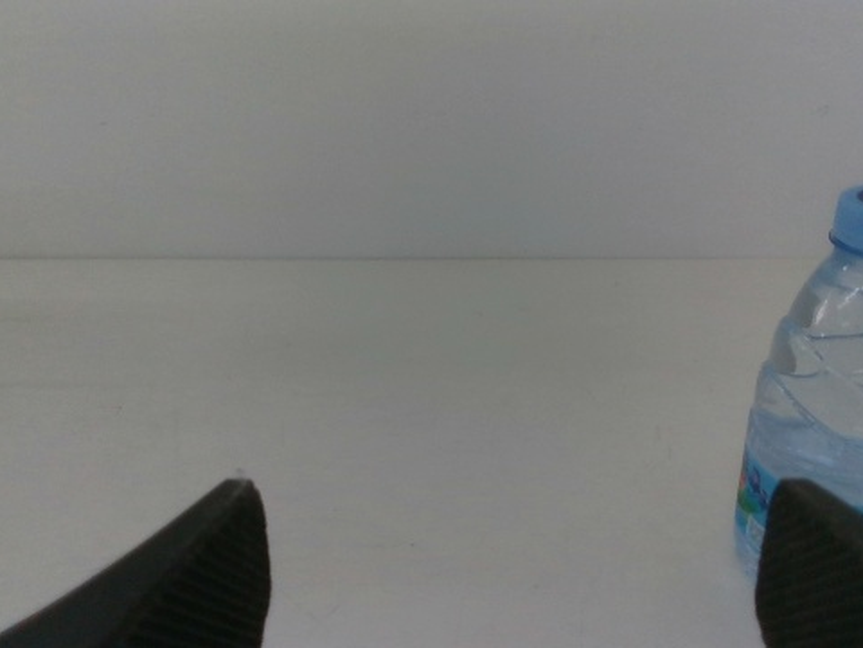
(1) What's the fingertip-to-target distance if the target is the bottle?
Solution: I estimate 19 centimeters.
